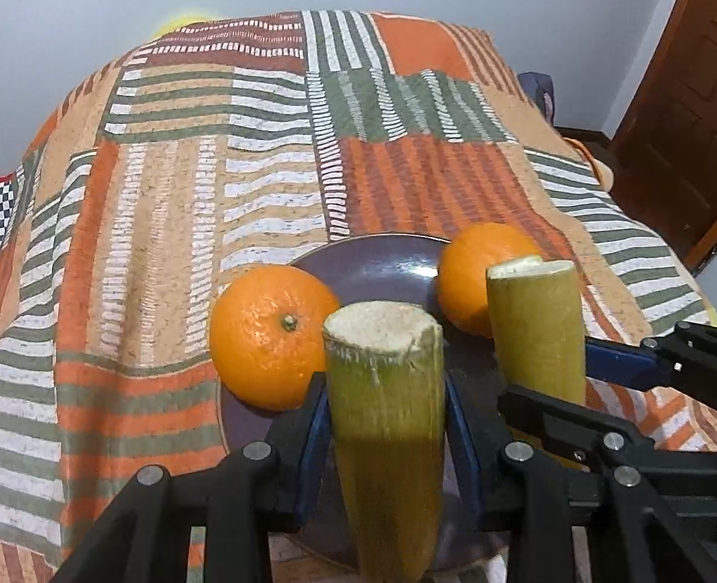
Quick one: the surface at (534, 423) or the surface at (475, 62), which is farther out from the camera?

surface at (475, 62)

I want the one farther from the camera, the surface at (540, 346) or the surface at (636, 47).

surface at (636, 47)

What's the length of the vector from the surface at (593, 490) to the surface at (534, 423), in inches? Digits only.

2.0

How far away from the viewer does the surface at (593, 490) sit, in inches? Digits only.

2.4

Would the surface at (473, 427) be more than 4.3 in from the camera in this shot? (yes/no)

No.

